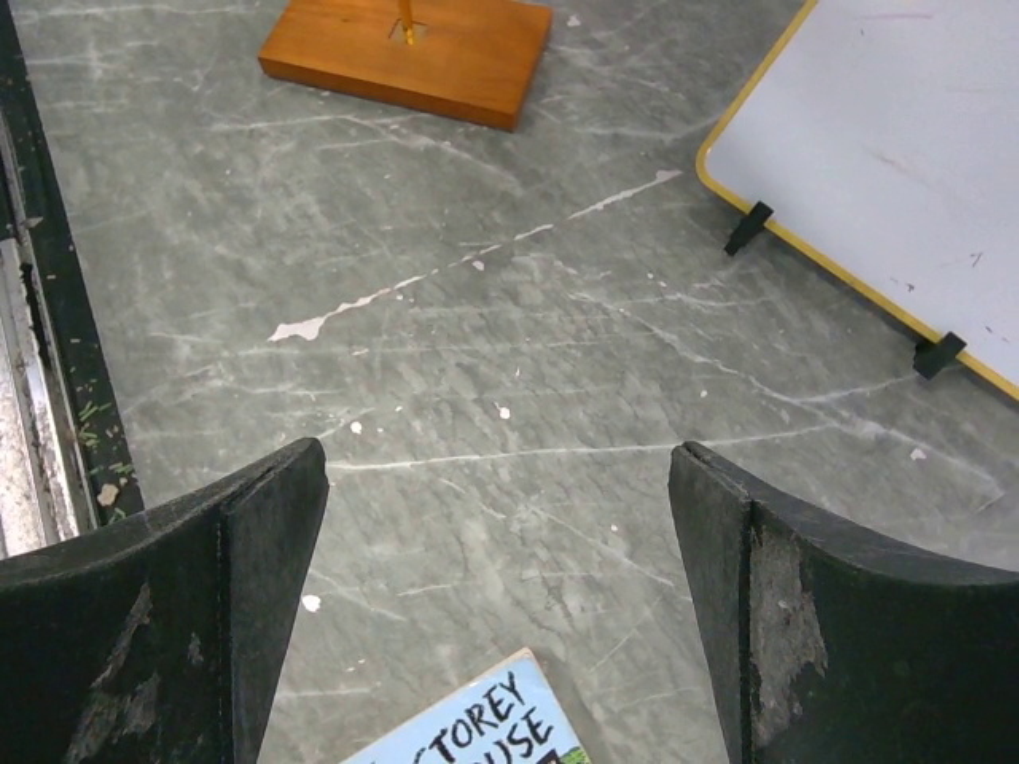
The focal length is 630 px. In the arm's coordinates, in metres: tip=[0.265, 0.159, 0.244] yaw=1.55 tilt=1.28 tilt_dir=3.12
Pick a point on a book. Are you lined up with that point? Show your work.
Book: pixel (503, 717)
Where the gripper would land if lowered straight down: (508, 560)
Offset right in the picture: about -0.001 m
Offset up in the picture: about -0.080 m
Picture right, in the arm's axes = (cos(yaw), sin(yaw)) = (cos(1.55), sin(1.55)) = (0.021, 1.000)
Picture up, in the arm's axes = (-sin(yaw), cos(yaw)) = (-1.000, 0.021)
Move = offset right * picture right + offset up * picture up = -0.001 * (0.021, 1.000) + (-0.080) * (-1.000, 0.021) = (0.080, -0.003) m
Target = tip + move = (0.265, 0.159) + (0.080, -0.003) = (0.345, 0.156) m
Length of the move = sqrt(0.080^2 + (-0.003)^2) = 0.080 m
Lined up (within 0.02 m)? 0.080 >= 0.02, so no
